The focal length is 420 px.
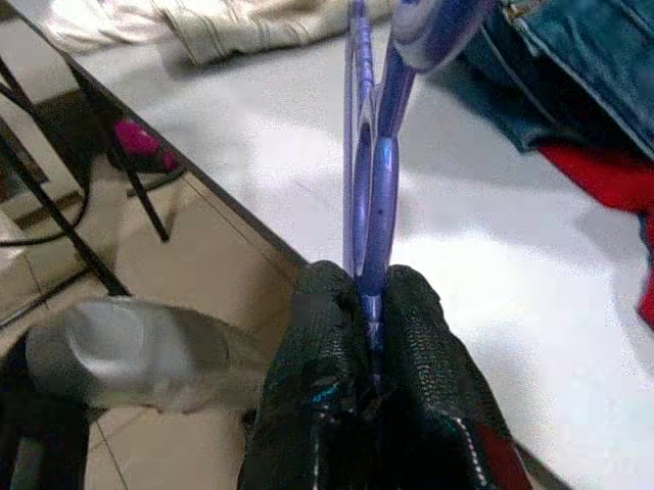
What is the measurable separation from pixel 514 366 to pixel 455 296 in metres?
0.042

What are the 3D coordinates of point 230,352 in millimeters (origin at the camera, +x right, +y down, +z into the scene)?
(-112, 127, 472)

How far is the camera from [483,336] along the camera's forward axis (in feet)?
0.617

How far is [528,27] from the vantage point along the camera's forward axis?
0.217 meters

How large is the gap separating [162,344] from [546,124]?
0.364 metres

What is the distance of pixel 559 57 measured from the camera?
0.216 metres

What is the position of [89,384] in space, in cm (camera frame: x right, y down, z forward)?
(-20.6, 12.2, 35.4)

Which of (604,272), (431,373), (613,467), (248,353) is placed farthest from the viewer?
(248,353)

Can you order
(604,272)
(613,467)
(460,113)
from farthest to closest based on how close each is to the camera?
(460,113) > (604,272) > (613,467)

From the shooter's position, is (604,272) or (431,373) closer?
(431,373)

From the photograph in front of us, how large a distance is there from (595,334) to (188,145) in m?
0.285

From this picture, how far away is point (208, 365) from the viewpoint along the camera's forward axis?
0.430 metres

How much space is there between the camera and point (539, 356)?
0.178 m

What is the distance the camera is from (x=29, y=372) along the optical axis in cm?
35.7

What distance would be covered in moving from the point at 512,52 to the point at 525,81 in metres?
0.020

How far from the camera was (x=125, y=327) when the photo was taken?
36.9 cm

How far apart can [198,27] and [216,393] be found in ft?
1.255

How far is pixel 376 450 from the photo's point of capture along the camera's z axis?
61mm

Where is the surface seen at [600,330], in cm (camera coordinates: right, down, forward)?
(12.1, 3.9, 18.4)

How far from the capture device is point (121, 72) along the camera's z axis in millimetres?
412

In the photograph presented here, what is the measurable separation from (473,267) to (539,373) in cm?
6.0

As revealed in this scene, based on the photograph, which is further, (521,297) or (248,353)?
(248,353)

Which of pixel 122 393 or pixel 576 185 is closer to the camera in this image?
pixel 576 185
